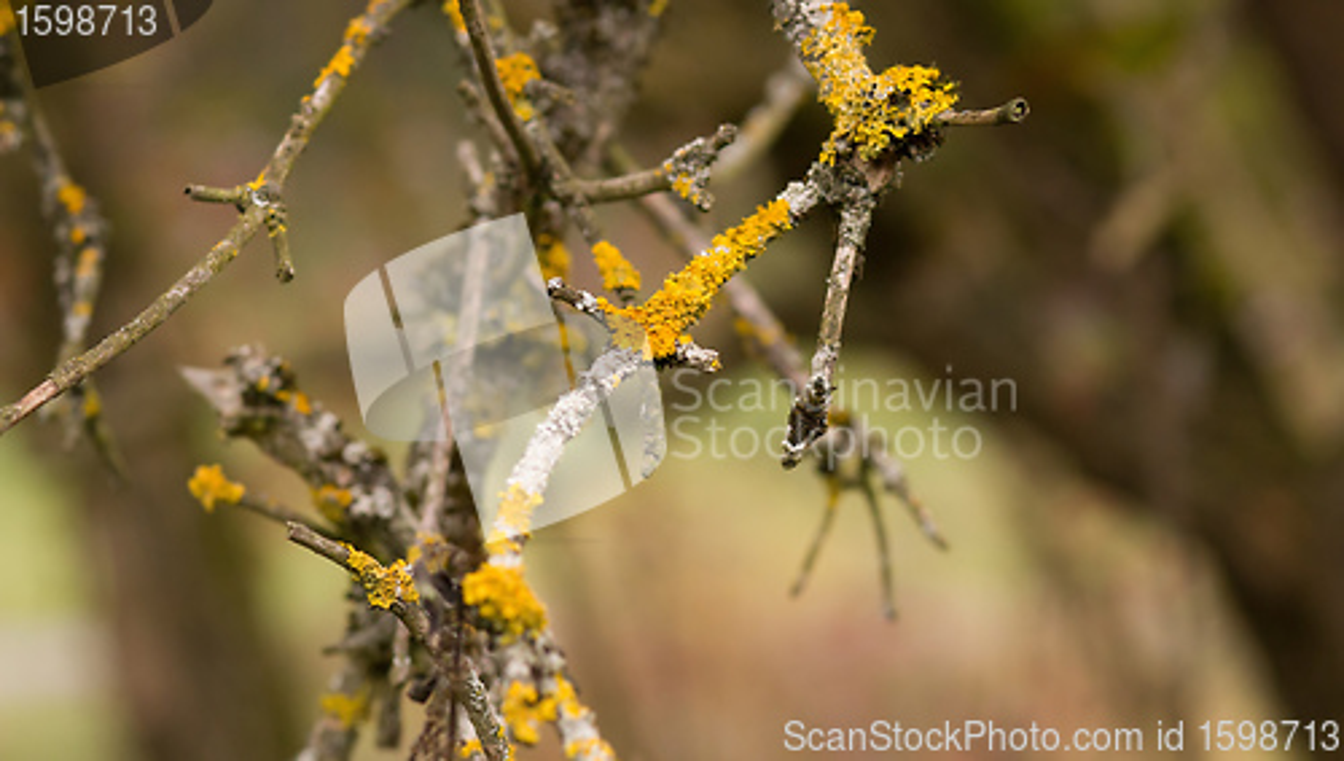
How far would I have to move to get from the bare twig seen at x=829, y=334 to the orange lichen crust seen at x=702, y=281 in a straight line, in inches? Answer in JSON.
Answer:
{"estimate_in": 1.1}
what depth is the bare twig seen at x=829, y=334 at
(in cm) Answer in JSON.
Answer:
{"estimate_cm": 30.8}
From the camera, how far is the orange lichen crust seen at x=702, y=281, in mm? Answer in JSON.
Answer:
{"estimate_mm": 320}
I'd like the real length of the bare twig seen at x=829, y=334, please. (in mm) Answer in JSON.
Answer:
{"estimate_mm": 53}
